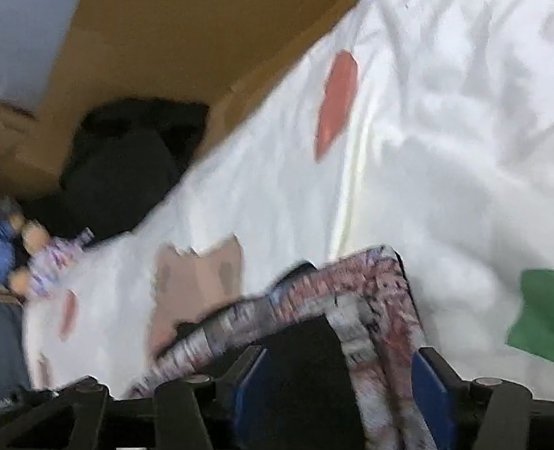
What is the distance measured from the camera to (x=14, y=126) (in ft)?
2.46

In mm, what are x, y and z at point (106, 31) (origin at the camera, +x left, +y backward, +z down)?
(194, -495, -213)

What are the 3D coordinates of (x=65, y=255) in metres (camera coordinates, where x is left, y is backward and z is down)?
(0.420, -0.907, 0.056)

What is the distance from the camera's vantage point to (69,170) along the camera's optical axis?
679mm

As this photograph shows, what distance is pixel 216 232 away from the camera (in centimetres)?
43.7

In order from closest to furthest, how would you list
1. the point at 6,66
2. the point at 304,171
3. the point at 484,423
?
the point at 484,423
the point at 304,171
the point at 6,66

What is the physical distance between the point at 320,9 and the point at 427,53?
0.683 ft

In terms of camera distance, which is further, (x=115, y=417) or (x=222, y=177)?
(x=222, y=177)

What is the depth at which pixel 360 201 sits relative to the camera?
278mm

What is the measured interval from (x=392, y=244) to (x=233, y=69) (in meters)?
0.36

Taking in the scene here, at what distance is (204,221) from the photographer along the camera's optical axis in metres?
0.46

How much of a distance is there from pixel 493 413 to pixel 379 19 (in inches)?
10.64

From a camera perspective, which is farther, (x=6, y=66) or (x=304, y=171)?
(x=6, y=66)

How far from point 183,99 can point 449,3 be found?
439 millimetres

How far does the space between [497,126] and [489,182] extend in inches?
1.09

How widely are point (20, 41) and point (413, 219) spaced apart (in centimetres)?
61.8

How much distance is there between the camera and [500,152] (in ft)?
0.66

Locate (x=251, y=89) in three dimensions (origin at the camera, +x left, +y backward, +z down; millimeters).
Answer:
(30, -523, -147)

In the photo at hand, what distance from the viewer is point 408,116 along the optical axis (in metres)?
0.26

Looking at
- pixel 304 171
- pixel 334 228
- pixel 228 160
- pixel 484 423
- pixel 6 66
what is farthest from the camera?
pixel 6 66

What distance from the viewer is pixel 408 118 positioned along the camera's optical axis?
25.8 centimetres

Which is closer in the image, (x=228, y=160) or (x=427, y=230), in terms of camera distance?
(x=427, y=230)

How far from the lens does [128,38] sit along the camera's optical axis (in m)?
0.51
